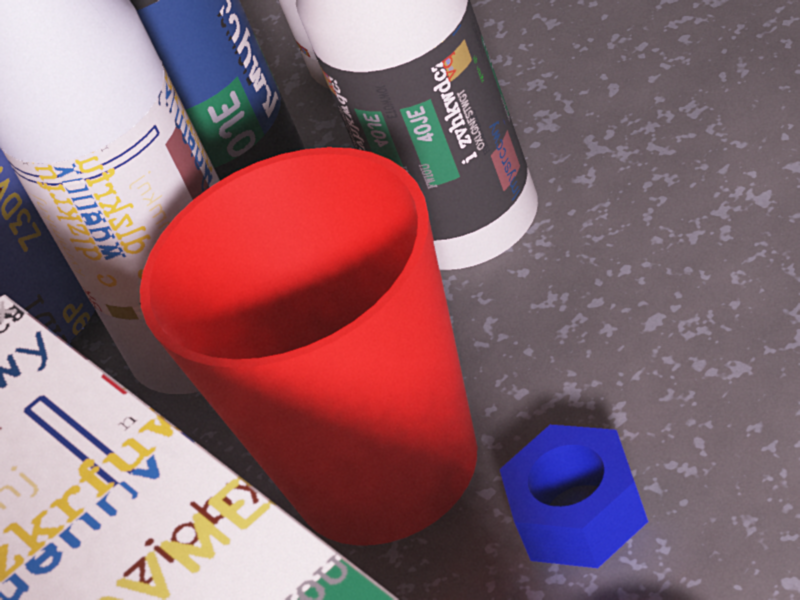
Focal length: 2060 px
1. Along the viewing direction, how far away is the spot at pixel (424, 462)? (in inches)
25.2 inches
2. What's farther from the viewpoint: the nut near (584, 520) or the spot at pixel (252, 23)?
the spot at pixel (252, 23)
3. Can you tell how far the cup near (291, 285) is from the camera? (in inches)
26.5 inches
4. distance camera the spot at pixel (750, 264)
(in inches)
27.5 inches
5. How much distance separates the camera from the spot at pixel (358, 38)? (in inches)
26.3 inches
